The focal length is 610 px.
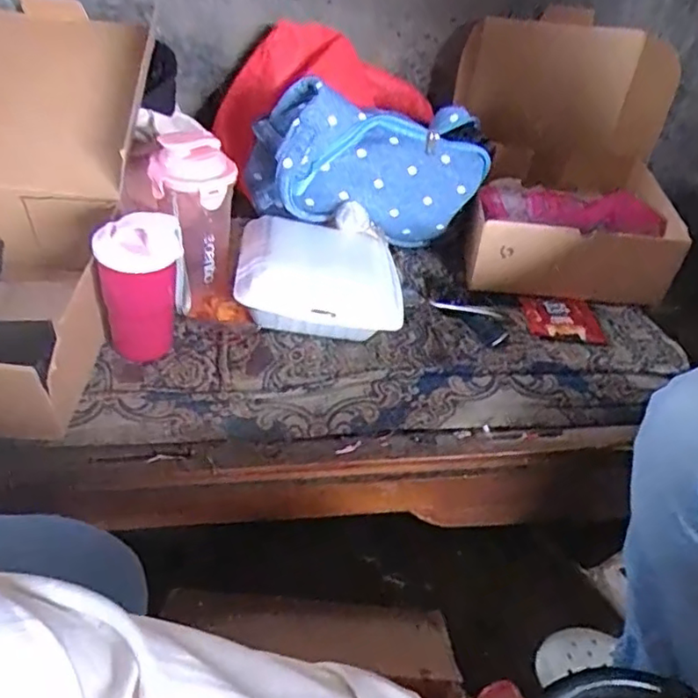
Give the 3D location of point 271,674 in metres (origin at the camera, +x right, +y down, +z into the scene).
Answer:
(-0.035, 0.147, 0.277)

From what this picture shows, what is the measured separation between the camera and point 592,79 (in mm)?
973

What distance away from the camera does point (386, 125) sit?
76.7 centimetres

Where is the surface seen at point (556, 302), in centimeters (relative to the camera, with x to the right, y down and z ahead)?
(26.8, -5.9, 78.9)

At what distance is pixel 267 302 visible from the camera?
2.089ft

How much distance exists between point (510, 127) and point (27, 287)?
2.500 ft

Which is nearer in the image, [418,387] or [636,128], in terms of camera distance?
[418,387]

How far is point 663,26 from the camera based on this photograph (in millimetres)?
1021

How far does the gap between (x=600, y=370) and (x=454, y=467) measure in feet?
0.670

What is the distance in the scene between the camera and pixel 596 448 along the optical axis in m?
0.685

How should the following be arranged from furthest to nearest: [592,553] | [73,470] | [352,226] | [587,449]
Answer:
[592,553] → [352,226] → [587,449] → [73,470]

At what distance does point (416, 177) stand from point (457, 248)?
4.80 inches

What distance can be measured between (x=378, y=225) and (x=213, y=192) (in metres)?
0.254

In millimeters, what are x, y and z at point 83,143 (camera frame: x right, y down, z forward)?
(-391, -303, 905)

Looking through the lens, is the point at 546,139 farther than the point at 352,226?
Yes

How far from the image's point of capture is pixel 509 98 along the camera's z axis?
39.10 inches

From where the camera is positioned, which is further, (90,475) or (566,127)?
(566,127)

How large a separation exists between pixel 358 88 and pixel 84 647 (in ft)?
2.861

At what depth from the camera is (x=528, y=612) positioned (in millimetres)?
816

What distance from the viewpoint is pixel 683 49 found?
3.428ft

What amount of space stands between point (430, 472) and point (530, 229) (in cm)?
32.4

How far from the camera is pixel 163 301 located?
632 millimetres

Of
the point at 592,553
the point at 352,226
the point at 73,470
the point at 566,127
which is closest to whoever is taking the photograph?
the point at 73,470
